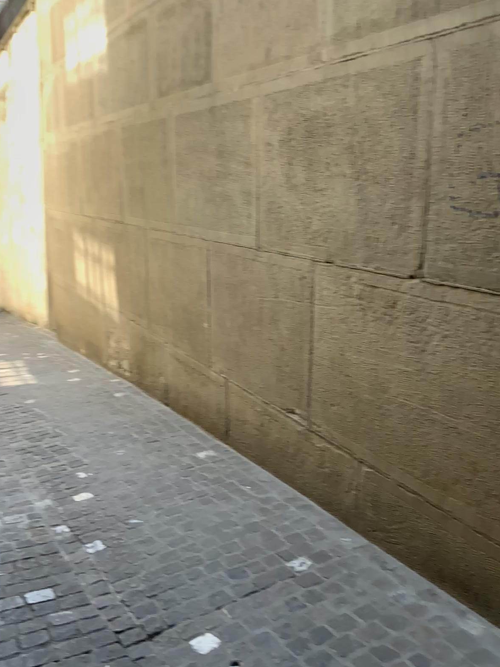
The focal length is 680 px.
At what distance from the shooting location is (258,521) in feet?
11.2

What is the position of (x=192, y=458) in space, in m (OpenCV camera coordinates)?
(-0.38, 0.81, 4.37)

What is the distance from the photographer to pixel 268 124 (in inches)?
143

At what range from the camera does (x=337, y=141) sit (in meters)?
3.06

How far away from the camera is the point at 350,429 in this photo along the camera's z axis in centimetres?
321

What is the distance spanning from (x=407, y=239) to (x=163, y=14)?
3183mm

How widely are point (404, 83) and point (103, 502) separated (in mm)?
2663

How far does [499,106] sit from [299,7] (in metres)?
1.44

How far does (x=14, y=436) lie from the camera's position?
5026mm

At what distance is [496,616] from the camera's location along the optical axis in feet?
8.02

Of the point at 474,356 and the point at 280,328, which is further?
the point at 280,328

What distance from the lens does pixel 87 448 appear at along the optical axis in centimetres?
469

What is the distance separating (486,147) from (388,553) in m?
1.78

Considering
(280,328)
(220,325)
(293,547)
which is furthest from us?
(220,325)

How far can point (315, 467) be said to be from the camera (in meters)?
3.54

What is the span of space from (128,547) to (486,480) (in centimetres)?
174

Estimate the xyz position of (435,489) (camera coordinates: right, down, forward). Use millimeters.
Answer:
(745, 627, 2680)

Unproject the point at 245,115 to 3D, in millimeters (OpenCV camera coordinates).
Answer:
(-23, -1232, 3839)

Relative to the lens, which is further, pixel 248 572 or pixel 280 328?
pixel 280 328

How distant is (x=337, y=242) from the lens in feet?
10.3

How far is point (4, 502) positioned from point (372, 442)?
217 centimetres

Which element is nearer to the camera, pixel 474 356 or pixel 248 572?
pixel 474 356

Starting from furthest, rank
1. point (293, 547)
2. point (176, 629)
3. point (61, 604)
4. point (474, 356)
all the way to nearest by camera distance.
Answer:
1. point (293, 547)
2. point (61, 604)
3. point (176, 629)
4. point (474, 356)
